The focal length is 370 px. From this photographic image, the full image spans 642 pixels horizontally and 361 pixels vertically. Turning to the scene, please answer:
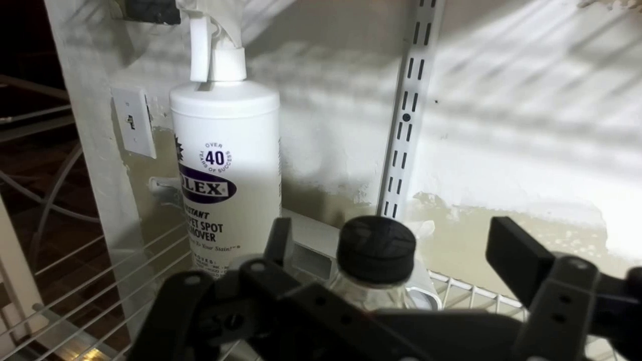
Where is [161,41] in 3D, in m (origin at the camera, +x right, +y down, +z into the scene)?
(-0.220, -0.192, 0.500)

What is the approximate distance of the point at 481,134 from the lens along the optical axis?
37.0cm

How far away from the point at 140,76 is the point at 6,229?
1.267m

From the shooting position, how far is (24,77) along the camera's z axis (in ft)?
8.933

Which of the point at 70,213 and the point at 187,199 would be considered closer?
the point at 187,199

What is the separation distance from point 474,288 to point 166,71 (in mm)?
490

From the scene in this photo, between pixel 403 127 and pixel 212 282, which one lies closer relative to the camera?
pixel 212 282

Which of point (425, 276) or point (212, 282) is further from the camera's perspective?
point (425, 276)

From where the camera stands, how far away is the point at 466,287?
0.426 m

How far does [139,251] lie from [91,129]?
0.247 metres

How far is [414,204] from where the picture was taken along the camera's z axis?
0.435m

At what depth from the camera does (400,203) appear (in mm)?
422

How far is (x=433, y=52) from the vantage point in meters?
0.350

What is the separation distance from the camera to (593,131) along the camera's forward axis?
32.7cm

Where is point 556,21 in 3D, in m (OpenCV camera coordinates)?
(0.195, -0.135, 0.308)

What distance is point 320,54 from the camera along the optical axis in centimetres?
40.9

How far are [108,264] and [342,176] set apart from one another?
197.0 centimetres

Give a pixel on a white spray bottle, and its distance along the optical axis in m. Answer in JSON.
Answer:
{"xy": [230, 150], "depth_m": 0.257}
